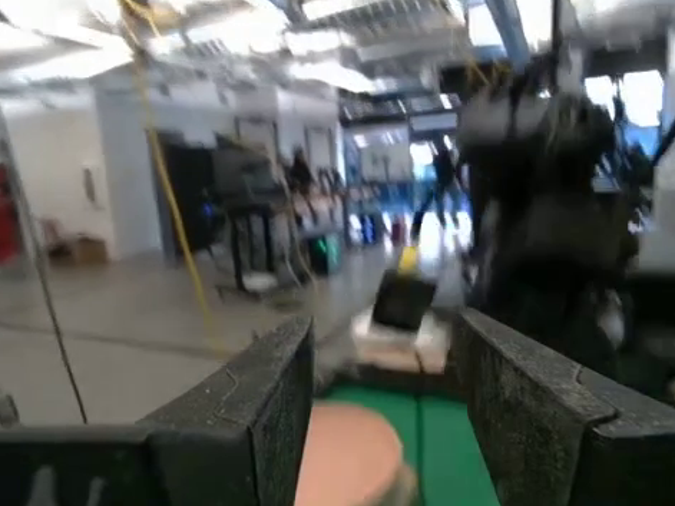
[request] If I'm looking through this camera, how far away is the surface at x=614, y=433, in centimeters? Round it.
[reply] 5 cm
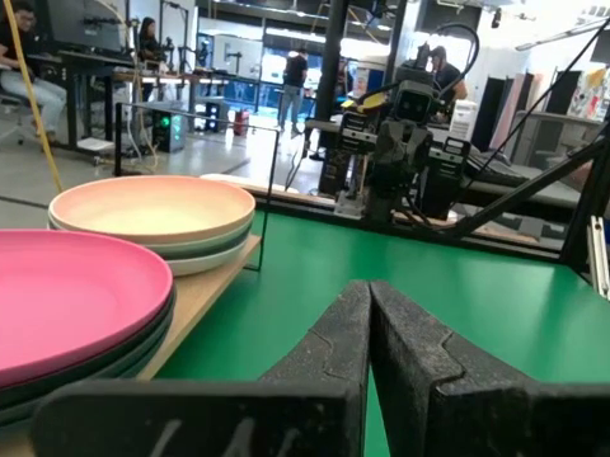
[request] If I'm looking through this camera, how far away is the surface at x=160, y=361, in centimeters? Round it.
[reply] 29 cm
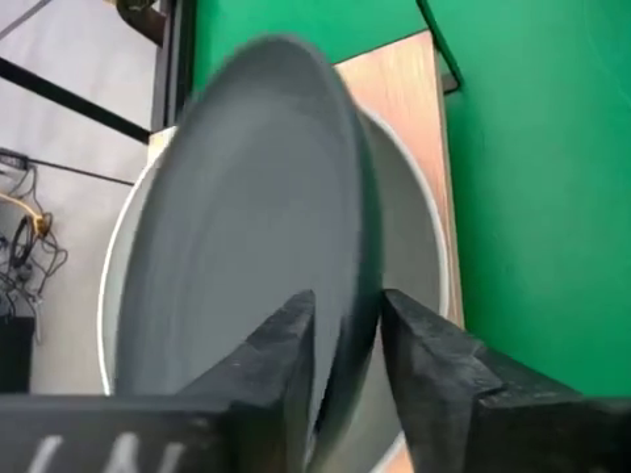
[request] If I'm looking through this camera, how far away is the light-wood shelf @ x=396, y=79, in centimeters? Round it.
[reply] 18 cm
